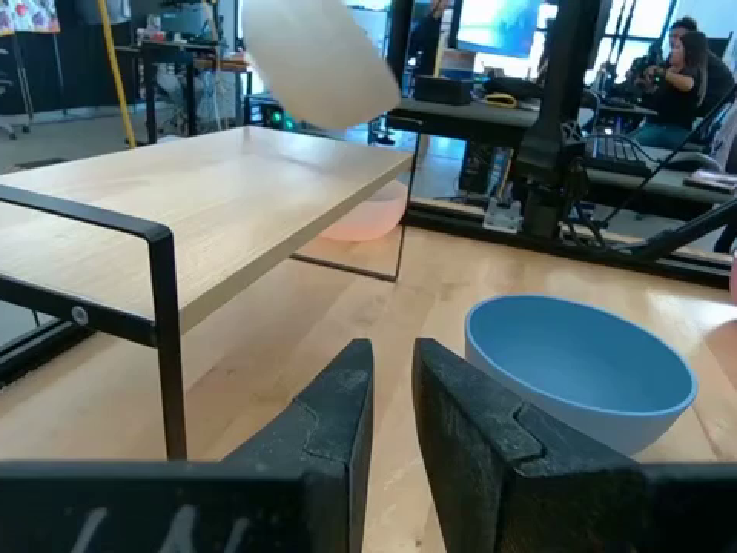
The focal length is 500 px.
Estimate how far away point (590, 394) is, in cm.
38.6
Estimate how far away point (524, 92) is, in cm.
122.5
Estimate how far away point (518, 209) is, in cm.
79.5
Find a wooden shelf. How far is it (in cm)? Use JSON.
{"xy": [163, 194], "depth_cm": 33.1}
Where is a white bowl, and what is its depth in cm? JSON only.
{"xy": [315, 62], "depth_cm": 37.3}
